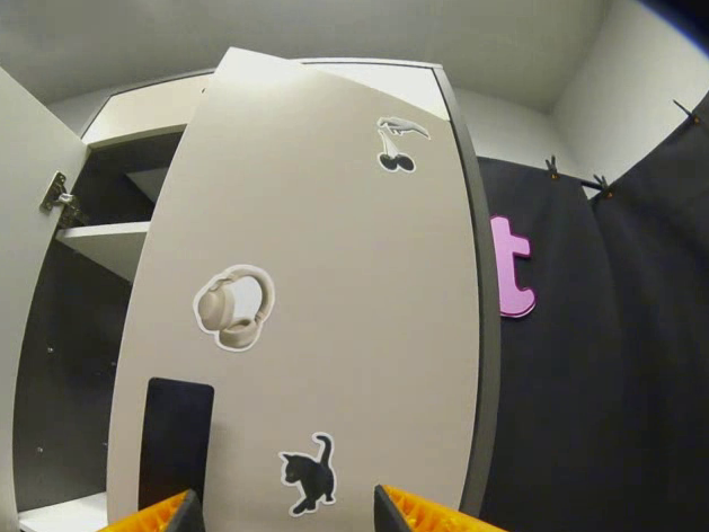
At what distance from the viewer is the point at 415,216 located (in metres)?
0.306

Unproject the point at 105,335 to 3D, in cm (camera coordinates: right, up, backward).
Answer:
(-40.7, -11.8, -48.0)

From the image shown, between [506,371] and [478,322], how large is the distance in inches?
21.08

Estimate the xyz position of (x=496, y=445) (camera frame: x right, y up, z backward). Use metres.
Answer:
(0.324, -0.407, -0.638)

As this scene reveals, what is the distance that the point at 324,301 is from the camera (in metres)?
0.250

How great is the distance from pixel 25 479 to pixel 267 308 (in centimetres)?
45.2

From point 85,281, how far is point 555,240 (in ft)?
3.482

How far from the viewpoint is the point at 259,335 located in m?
0.226

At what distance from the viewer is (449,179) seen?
1.116 ft

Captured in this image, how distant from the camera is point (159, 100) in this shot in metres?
0.445

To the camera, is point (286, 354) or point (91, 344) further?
point (91, 344)

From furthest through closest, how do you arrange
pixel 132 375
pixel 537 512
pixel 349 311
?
pixel 537 512
pixel 349 311
pixel 132 375

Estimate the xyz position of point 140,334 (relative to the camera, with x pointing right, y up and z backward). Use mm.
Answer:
(-137, -47, -199)

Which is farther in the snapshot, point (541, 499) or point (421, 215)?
point (541, 499)

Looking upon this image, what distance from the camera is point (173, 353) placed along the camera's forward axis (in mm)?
202

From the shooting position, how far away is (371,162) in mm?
314

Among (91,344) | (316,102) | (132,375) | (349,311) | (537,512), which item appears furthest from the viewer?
(537,512)

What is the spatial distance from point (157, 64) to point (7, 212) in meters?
2.267

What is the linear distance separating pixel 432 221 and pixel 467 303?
0.277ft

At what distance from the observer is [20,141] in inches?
10.62

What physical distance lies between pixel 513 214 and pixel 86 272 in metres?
0.991

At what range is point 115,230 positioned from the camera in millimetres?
369

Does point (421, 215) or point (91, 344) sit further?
point (91, 344)
